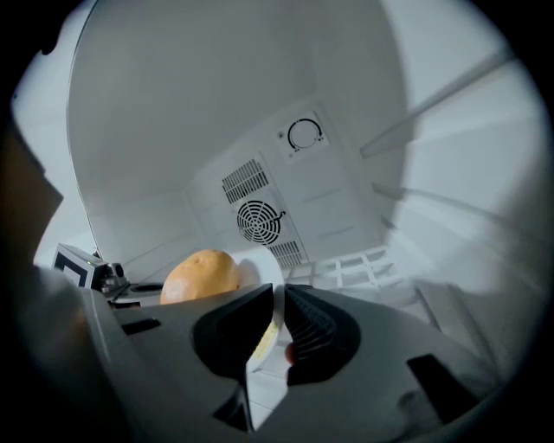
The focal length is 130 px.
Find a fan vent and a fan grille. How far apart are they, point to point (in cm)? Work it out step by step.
Fan vent: at (248, 179), depth ≈ 20.5 cm
Fan grille: at (258, 221), depth ≈ 20.9 cm
Gap across the image ≈ 7.1 cm
Depth gap = 20.9 − 20.5 = 0.4 cm
Distance = √(gap across the image² + depth gap²) = √(7.1² + 0.4²) = 7.1 cm
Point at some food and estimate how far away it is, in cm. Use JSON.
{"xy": [209, 272], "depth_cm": 11.2}
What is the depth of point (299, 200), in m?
0.189
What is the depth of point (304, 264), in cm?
19.9
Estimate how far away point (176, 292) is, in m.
0.102
